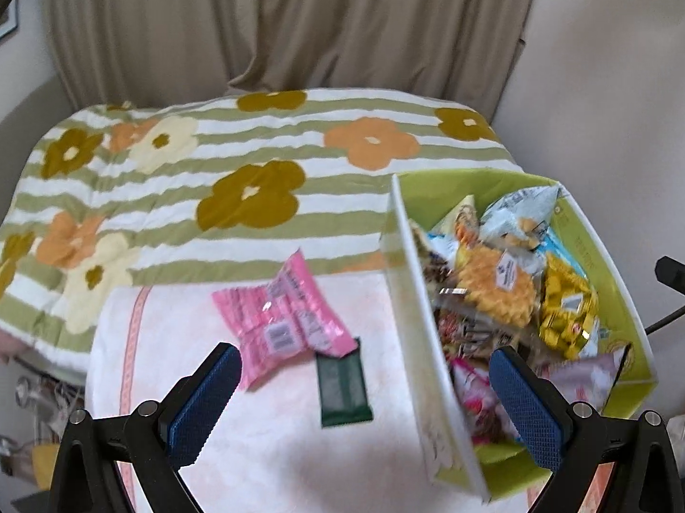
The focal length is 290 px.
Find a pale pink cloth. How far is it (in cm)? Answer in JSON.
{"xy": [270, 472], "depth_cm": 22.2}
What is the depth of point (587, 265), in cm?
28.4
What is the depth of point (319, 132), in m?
0.84
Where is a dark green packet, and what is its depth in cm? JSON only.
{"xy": [342, 386], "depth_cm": 27.9}
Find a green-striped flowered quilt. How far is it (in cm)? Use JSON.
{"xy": [222, 161], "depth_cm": 73.3}
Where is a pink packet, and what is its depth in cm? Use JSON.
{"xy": [280, 320], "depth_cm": 25.8}
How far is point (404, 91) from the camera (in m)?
1.11
